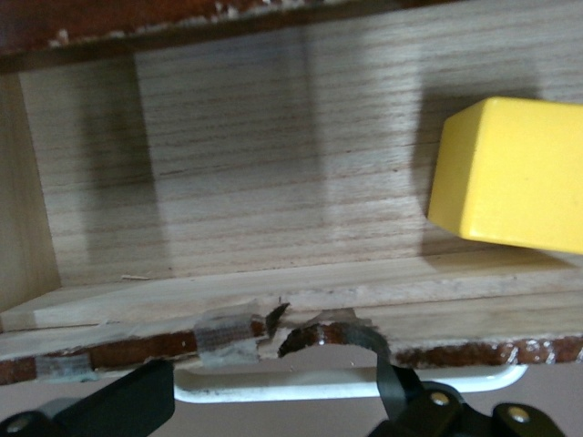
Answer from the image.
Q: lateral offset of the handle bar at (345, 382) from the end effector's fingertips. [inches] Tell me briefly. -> Probably 1.6 inches right.
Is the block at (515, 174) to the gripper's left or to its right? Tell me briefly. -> Going by the photo, right.
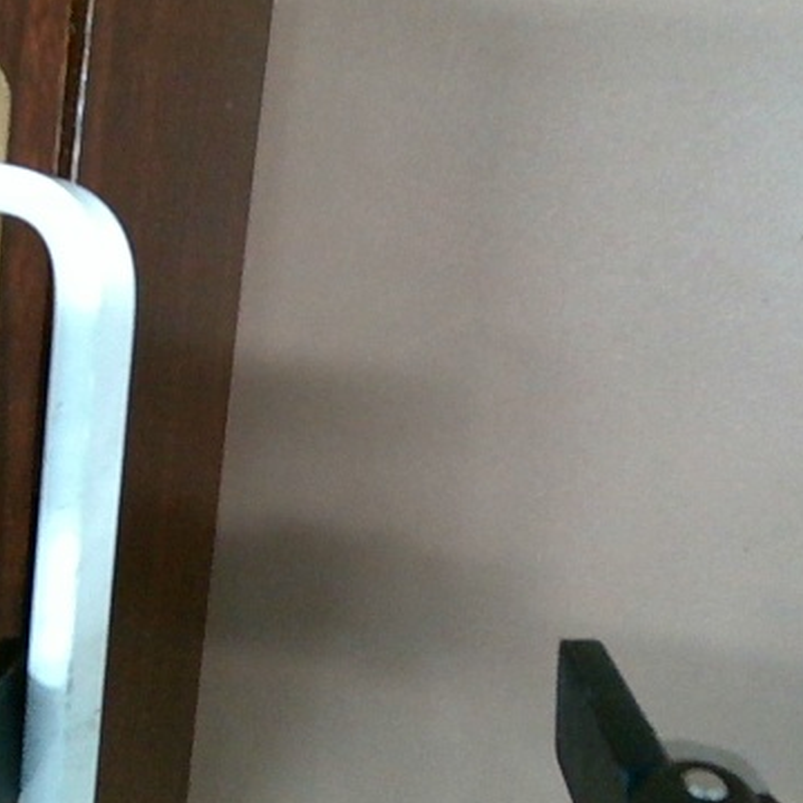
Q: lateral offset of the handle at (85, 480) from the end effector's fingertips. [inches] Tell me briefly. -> Probably 1.3 inches left.
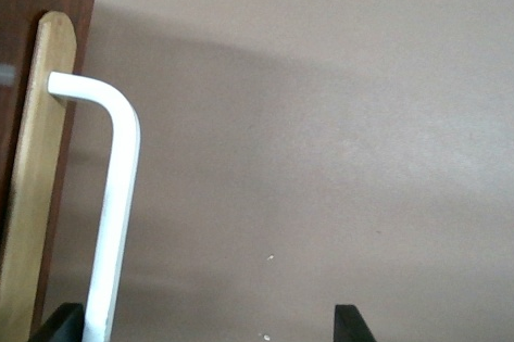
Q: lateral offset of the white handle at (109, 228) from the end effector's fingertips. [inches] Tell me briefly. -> Probably 1.2 inches left.
